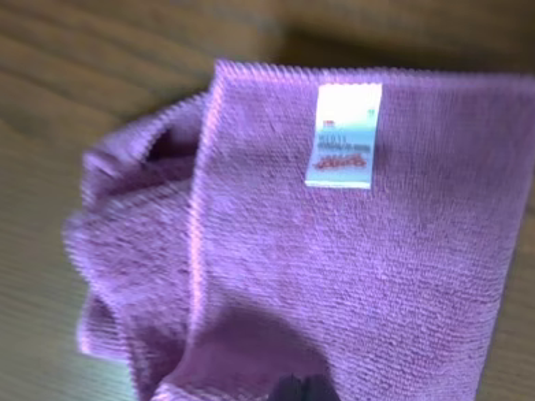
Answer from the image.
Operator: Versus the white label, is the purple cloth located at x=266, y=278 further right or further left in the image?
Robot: left
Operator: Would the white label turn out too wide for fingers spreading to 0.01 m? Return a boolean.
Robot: true
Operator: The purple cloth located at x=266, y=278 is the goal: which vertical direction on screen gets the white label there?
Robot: down
